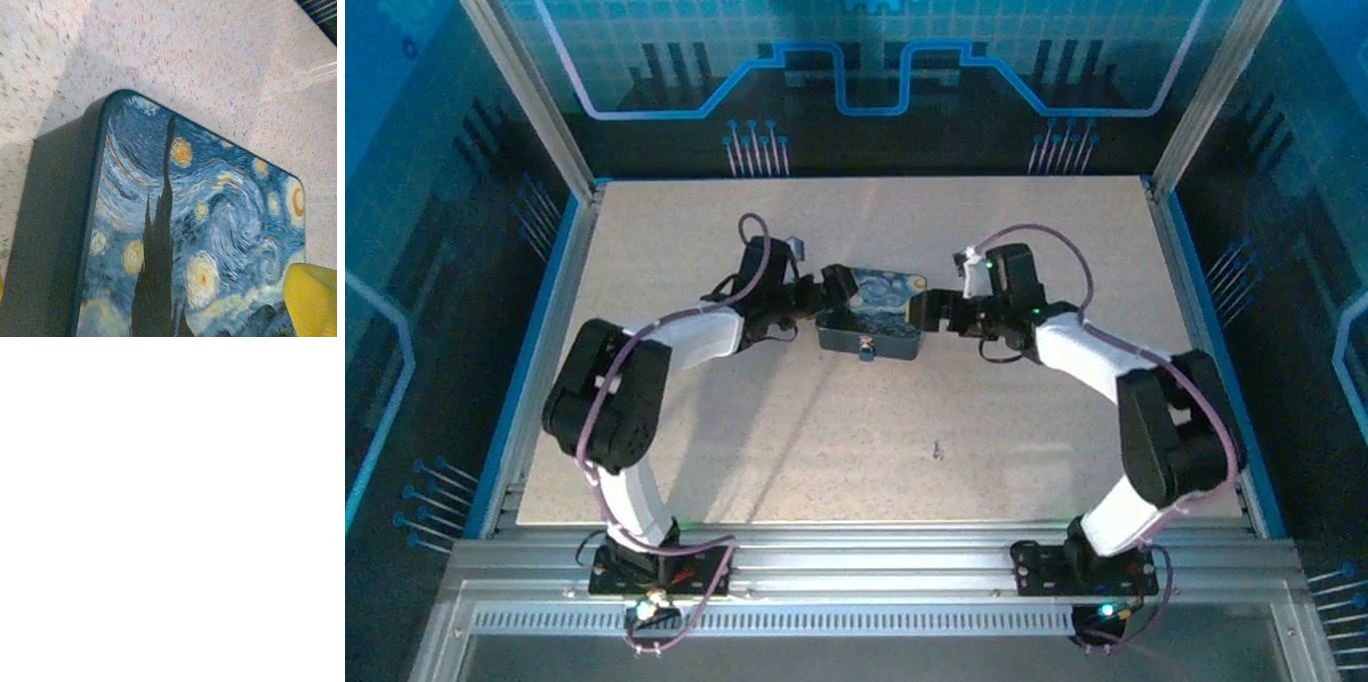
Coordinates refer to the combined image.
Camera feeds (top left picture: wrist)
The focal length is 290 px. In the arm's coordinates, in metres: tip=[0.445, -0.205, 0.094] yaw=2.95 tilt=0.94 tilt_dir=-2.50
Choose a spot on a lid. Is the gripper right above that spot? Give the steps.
Lid: pixel (196, 239)
Going straight down, the gripper lands at: (128, 273)
Gap right in the image ≈ 0.037 m
Gap up in the image ≈ 0.010 m
Image right, in the arm's axes = (cos(yaw), sin(yaw)) = (cos(2.95), sin(2.95)) = (-0.982, 0.190)
Image up, in the arm's axes = (-sin(yaw), cos(yaw)) = (-0.190, -0.982)
Move = gap right × image right + gap up × image up = 0.037 × (-0.982, 0.190) + 0.010 × (-0.190, -0.982) = (-0.038, -0.003) m
Goal = tip + move = (0.445, -0.205) + (-0.038, -0.003) = (0.407, -0.208) m
Distance to move = √((-0.038)² + (-0.003)²) = 0.038 m
Lined up (within 0.02 m)? 0.038 ≥ 0.02, so no
